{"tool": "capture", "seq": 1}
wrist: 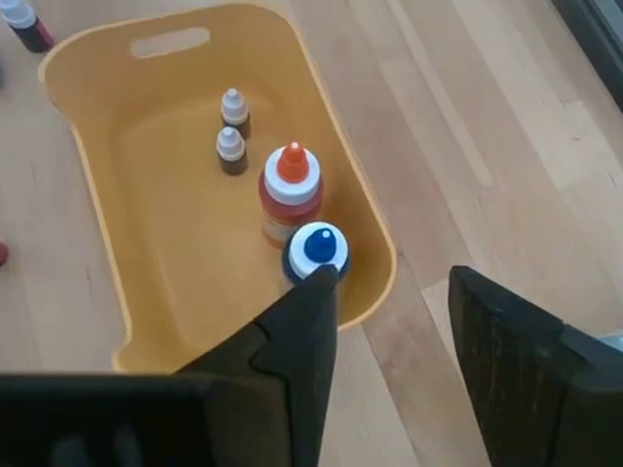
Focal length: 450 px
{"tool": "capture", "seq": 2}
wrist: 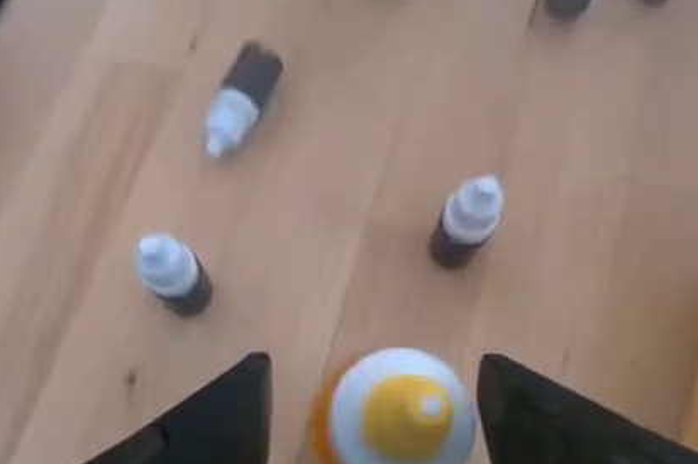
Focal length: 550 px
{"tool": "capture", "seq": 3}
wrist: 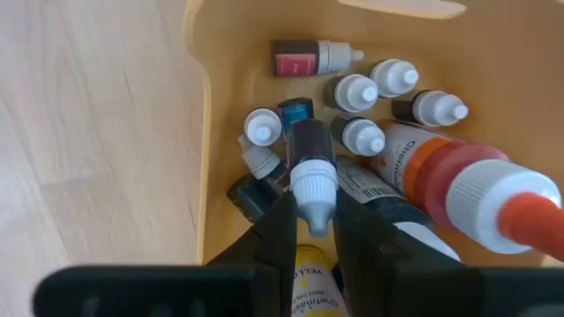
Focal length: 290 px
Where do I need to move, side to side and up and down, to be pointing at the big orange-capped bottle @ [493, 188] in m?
right 0.056, up 0.015

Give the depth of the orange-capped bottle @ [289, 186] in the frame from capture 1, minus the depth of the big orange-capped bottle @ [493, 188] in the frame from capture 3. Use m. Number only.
0.129

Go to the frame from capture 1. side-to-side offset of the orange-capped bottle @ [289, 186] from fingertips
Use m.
left 0.042

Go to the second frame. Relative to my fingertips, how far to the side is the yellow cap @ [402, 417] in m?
right 0.003

